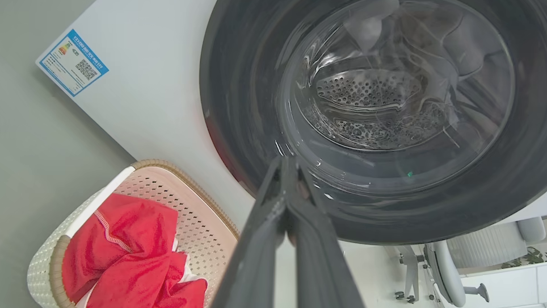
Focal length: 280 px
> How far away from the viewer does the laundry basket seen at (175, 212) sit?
18.8 in
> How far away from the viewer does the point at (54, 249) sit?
12.8 in
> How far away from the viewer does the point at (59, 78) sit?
18.1 in
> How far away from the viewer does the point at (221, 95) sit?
14.8 in
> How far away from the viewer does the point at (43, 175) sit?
16.7 in
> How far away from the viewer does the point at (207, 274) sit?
21.0 in
